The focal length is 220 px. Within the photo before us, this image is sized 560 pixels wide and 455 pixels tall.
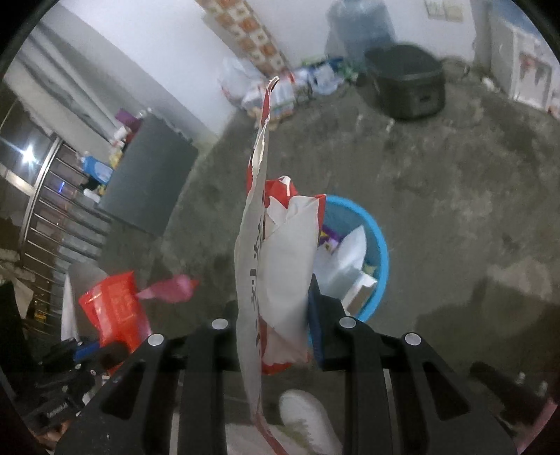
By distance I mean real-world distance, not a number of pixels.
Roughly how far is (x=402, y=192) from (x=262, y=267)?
565 millimetres

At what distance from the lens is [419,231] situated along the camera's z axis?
1.571ft

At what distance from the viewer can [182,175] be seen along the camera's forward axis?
3.565 ft

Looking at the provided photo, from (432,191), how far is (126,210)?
1.225 meters

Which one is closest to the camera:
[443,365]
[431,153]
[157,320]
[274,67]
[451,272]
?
[443,365]

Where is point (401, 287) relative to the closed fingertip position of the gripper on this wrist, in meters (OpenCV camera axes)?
(0.280, 0.096, 0.325)

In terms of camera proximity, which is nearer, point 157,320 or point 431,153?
point 431,153

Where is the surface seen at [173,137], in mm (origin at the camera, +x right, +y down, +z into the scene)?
(-621, -527, 992)

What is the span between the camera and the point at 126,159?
2.570ft

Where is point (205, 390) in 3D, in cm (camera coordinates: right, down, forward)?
(-2.3, 4.7, 4.8)

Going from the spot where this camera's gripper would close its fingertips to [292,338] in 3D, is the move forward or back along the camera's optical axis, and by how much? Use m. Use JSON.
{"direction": "back", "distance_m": 0.027}

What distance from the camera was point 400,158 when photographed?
0.572m

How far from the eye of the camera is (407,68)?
0.454 meters

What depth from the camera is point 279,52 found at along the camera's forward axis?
0.948 metres

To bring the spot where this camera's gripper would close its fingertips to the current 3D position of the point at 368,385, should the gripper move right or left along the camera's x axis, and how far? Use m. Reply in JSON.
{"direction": "right", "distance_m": 0.023}

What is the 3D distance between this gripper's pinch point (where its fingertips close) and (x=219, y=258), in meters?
0.672

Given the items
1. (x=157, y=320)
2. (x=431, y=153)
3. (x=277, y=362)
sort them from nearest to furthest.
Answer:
(x=277, y=362), (x=431, y=153), (x=157, y=320)

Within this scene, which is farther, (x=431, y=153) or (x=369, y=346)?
(x=431, y=153)

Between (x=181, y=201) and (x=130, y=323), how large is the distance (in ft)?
3.411

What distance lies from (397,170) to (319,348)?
0.631 metres

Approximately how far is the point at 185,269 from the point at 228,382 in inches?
19.23

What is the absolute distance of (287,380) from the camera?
0.482 m

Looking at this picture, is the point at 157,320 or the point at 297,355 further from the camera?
the point at 157,320

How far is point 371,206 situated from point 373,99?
1.664 ft

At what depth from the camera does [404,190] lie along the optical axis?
53.5 cm

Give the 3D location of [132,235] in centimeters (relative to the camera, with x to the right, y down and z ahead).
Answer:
(-111.2, 2.3, 127.8)

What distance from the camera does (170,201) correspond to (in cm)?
104.3
